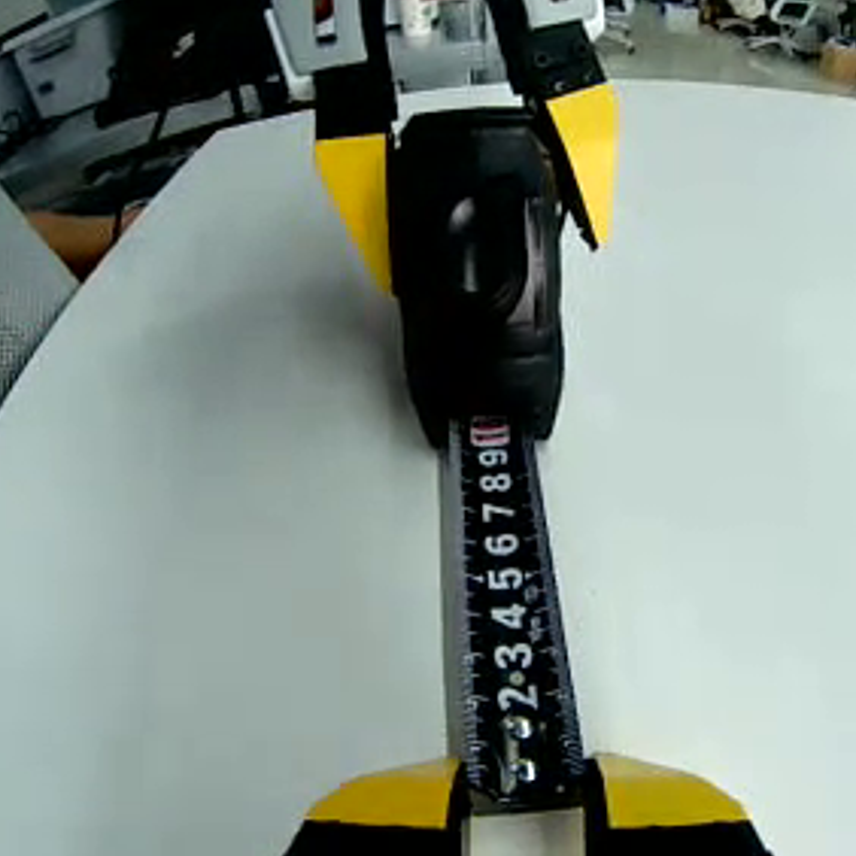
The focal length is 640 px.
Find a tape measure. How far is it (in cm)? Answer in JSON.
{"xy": [523, 754], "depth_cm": 11.4}
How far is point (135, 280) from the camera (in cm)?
28.9
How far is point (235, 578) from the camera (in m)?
0.16
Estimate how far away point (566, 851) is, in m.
0.11
